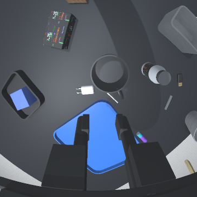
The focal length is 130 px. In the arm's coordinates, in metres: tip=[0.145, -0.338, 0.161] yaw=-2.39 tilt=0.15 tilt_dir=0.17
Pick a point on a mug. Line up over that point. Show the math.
Mug: at (110, 74)
Going straight down, the gripper lands at: (106, 72)
Offset right in the image ~ 0.009 m
Offset up in the image ~ -0.006 m
Image right, in the arm's axes = (cos(yaw), sin(yaw)) = (cos(-2.39), sin(-2.39)) = (-0.731, -0.683)
Image up, in the arm's axes = (-sin(yaw), cos(yaw)) = (0.683, -0.731)
Move = offset right * image right + offset up * image up = 0.009 * (-0.731, -0.683) + (-0.006) * (0.683, -0.731) = (-0.011, -0.002) m
New position = tip + move = (0.145, -0.338) + (-0.011, -0.002) = (0.134, -0.340) m
Distance to move = sqrt((-0.011)**2 + (-0.002)**2) = 0.011 m
Lined up already (within 0.02 m)? 0.011 < 0.02, so yes
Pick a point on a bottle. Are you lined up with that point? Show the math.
Bottle: at (156, 73)
Going straight down, the gripper lands at: (106, 72)
Offset right in the image ~ 0.106 m
Offset up in the image ~ 0.021 m
Image right, in the arm's axes = (cos(yaw), sin(yaw)) = (cos(-2.39), sin(-2.39)) = (-0.731, -0.683)
Image up, in the arm's axes = (-sin(yaw), cos(yaw)) = (0.683, -0.731)
Move = offset right * image right + offset up * image up = 0.106 * (-0.731, -0.683) + 0.021 * (0.683, -0.731) = (-0.063, -0.088) m
New position = tip + move = (0.145, -0.338) + (-0.063, -0.088) = (0.082, -0.426) m
Distance to move = sqrt((-0.063)**2 + (-0.088)**2) = 0.108 m
Lined up (within 0.02 m)? 0.108 >= 0.02, so no
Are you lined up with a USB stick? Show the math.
USB stick: at (180, 79)
Going straight down, the gripper lands at: (106, 72)
Offset right in the image ~ 0.229 m
Offset up in the image ~ -0.003 m
Image right, in the arm's axes = (cos(yaw), sin(yaw)) = (cos(-2.39), sin(-2.39)) = (-0.731, -0.683)
Image up, in the arm's axes = (-sin(yaw), cos(yaw)) = (0.683, -0.731)
Move = offset right * image right + offset up * image up = 0.229 * (-0.731, -0.683) + (-0.003) * (0.683, -0.731) = (-0.169, -0.154) m
New position = tip + move = (0.145, -0.338) + (-0.169, -0.154) = (-0.024, -0.492) m
Distance to move = sqrt((-0.169)**2 + (-0.154)**2) = 0.229 m
Lined up (within 0.02 m)? 0.229 >= 0.02, so no
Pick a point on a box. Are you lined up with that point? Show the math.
Box: at (59, 29)
Going straight down, the gripper lands at: (106, 72)
Offset right in the image ~ -0.120 m
Offset up in the image ~ 0.116 m
Image right, in the arm's axes = (cos(yaw), sin(yaw)) = (cos(-2.39), sin(-2.39)) = (-0.731, -0.683)
Image up, in the arm's axes = (-sin(yaw), cos(yaw)) = (0.683, -0.731)
Move = offset right * image right + offset up * image up = -0.120 * (-0.731, -0.683) + 0.116 * (0.683, -0.731) = (0.167, -0.003) m
New position = tip + move = (0.145, -0.338) + (0.167, -0.003) = (0.312, -0.341) m
Distance to move = sqrt(0.167**2 + (-0.003)**2) = 0.167 m
Lined up (within 0.02 m)? 0.167 >= 0.02, so no
